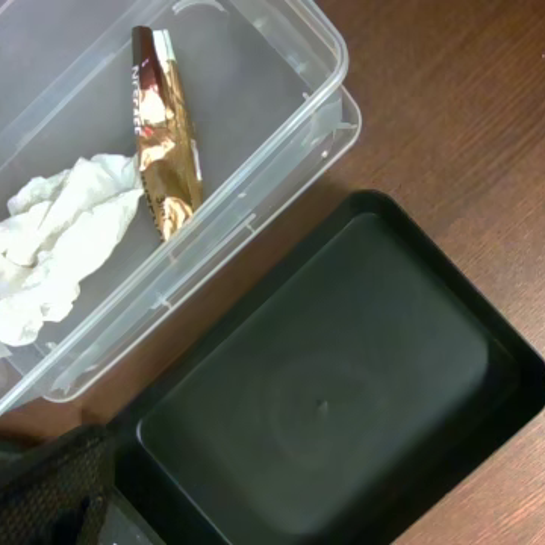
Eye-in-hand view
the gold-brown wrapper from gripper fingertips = 28.7cm
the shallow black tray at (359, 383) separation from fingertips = 27.0cm
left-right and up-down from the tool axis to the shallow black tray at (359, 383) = right: 1.0cm, down: 15.4cm
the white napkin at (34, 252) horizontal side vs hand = left
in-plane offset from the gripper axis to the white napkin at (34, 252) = left: 21.5cm, down: 5.7cm
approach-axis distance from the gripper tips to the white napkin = 23.8cm
